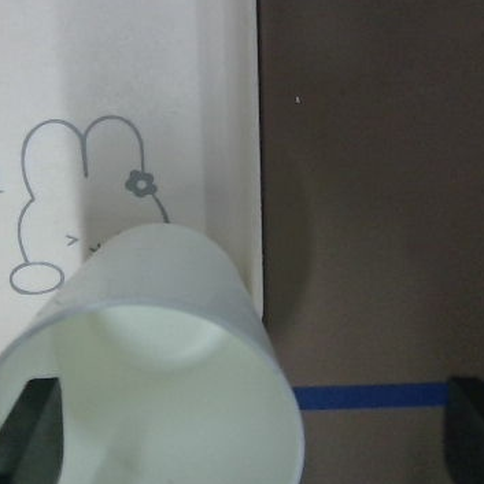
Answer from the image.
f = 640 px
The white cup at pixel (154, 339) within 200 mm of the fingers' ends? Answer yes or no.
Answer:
Yes
